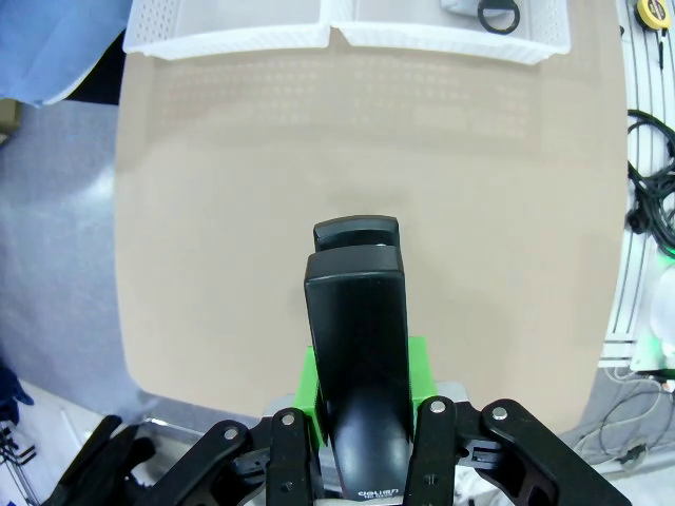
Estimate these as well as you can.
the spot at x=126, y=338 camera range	448 millimeters.
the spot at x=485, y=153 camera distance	353 millimeters.
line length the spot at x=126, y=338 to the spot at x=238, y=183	263 millimeters.
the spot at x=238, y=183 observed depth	392 millimeters.
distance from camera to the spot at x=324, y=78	361 millimeters.
